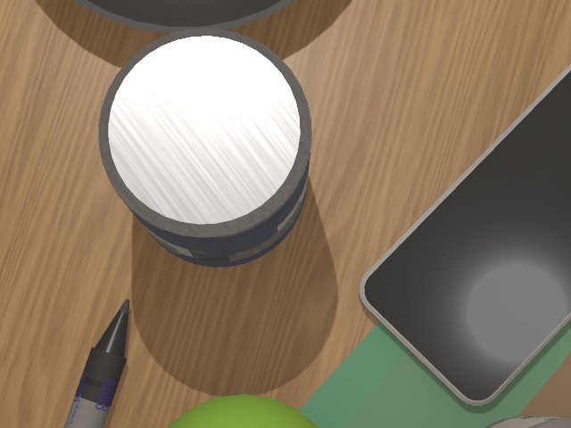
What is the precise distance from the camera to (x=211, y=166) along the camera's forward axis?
0.459m

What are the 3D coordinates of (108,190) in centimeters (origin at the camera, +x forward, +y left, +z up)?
(56.9, 7.5, 1.0)

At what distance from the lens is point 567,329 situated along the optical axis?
559 mm

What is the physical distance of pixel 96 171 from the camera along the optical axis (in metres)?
0.570

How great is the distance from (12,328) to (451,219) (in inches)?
7.41

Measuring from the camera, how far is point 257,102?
0.462 metres

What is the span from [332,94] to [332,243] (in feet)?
0.211

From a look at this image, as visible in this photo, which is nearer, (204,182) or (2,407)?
(204,182)

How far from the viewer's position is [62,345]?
560mm

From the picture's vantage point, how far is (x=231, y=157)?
45.9 cm

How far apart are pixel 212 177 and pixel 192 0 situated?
0.135 m

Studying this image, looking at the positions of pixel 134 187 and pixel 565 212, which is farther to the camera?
pixel 565 212

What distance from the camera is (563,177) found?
0.560 m

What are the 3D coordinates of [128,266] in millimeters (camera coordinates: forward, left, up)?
(565, 66, -22)

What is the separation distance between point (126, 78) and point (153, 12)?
10.3cm

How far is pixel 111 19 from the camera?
544 millimetres
